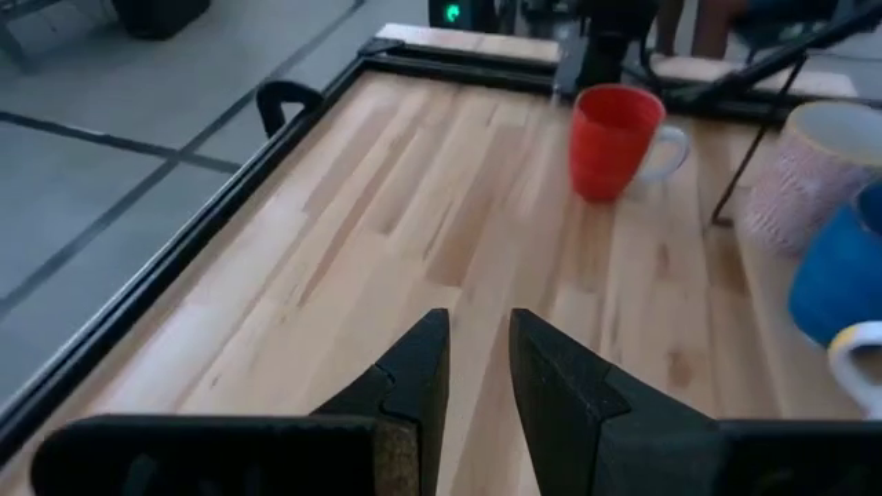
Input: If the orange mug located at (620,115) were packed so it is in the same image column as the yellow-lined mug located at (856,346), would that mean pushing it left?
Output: No
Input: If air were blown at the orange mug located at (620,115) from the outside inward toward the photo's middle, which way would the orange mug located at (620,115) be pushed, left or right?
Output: Left
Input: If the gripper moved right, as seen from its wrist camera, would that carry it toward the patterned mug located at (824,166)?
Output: Yes
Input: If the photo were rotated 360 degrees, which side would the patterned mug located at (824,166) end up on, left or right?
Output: Right
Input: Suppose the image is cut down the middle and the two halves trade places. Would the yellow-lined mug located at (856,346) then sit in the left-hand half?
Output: Yes
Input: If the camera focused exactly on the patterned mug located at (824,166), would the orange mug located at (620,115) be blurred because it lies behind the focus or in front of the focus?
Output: Behind the focus
